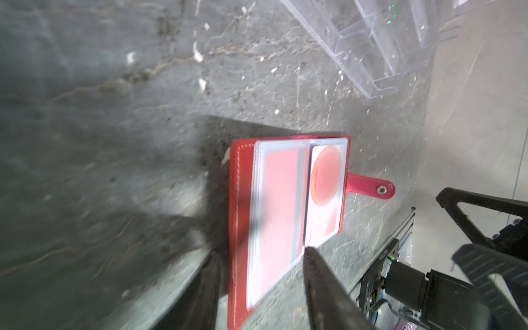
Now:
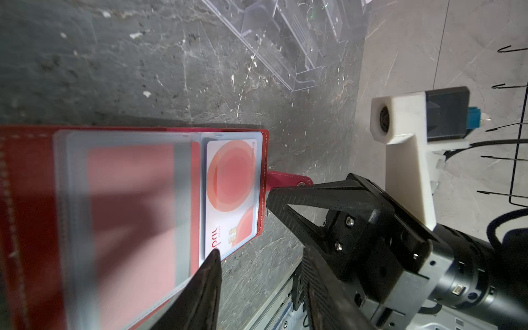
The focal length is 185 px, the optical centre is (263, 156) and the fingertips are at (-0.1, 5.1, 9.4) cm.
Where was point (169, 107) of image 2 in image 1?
[287, 120]
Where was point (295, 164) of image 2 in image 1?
[367, 168]
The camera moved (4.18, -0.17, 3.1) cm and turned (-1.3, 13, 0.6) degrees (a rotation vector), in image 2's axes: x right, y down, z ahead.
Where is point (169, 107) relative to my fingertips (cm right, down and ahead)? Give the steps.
Same point in image 1: (287, 120)
Lens distortion: small
With the camera's turn undone = (287, 120) rotated by (1.3, -13, -0.6) degrees = (244, 116)
Parallax in x = 244 − 169 = 75 px
Pixels from centre = 244 − 263 = -19 px
Depth = (focal length × move right − pixels from centre × move ahead) / parallax = (185 × 4.18 − (-19) × 3.1) / 75 = (773.3 − (-58.9)) / 75 = 832.2 / 75 = 11.1 cm
Right of the camera ≈ -5.7 cm
Down from the camera ≈ -2.8 cm
Offset = (right, down, depth) − fingertips = (-5.7, -2.8, 11.1) − (-0.1, 5.1, 9.4) = (-5.6, -7.9, 1.7) cm
Between the fingers? no
